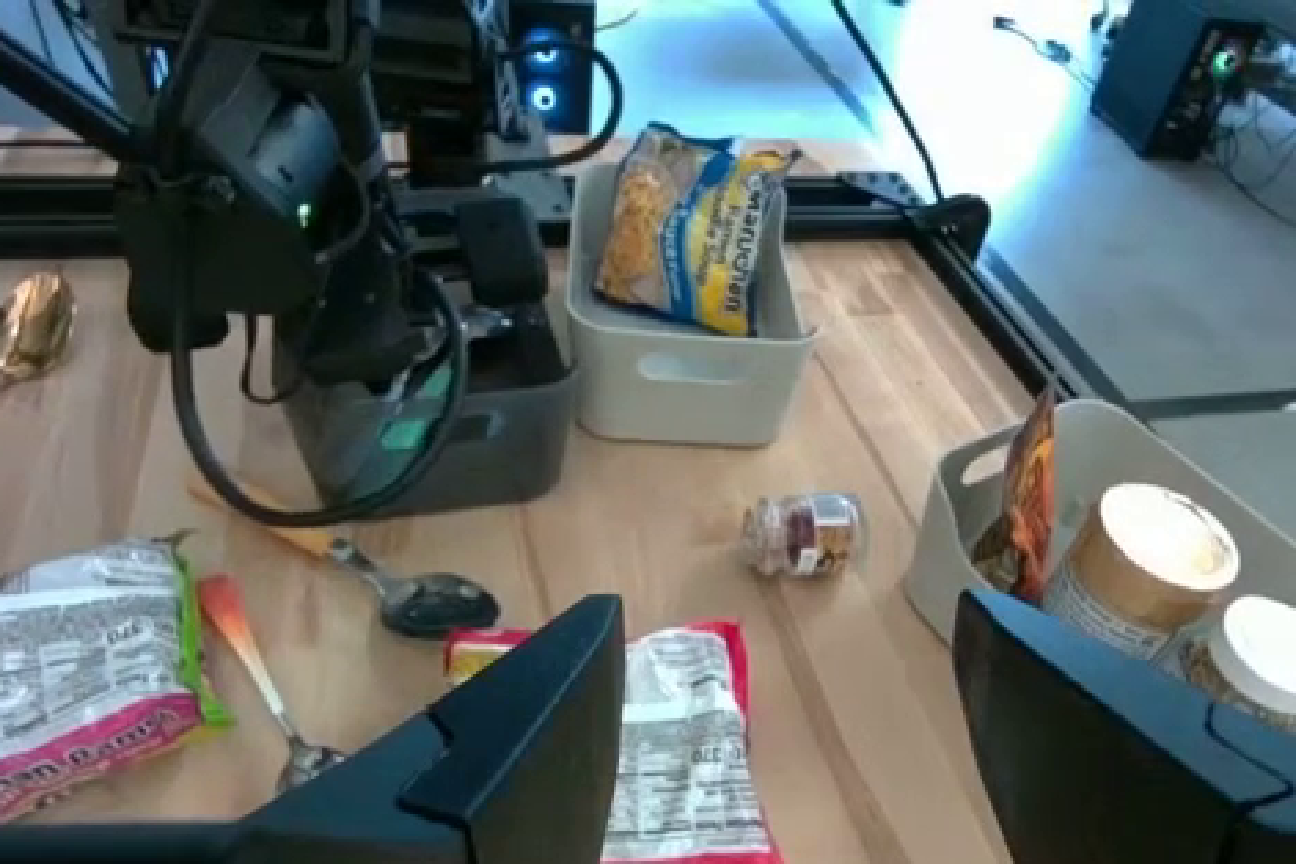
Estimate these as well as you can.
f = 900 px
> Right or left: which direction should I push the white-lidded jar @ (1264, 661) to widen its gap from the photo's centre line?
Right
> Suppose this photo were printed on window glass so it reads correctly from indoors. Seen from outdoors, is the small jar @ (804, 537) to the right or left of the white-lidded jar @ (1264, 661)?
Right
